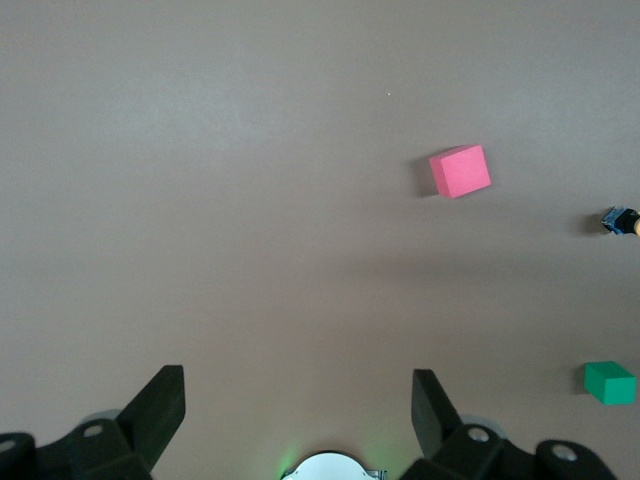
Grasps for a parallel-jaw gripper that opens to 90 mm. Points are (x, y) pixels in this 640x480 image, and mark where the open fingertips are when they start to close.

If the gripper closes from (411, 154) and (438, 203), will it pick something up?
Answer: No

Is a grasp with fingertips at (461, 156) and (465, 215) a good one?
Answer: No

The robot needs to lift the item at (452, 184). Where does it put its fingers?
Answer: [[444, 145], [471, 194]]

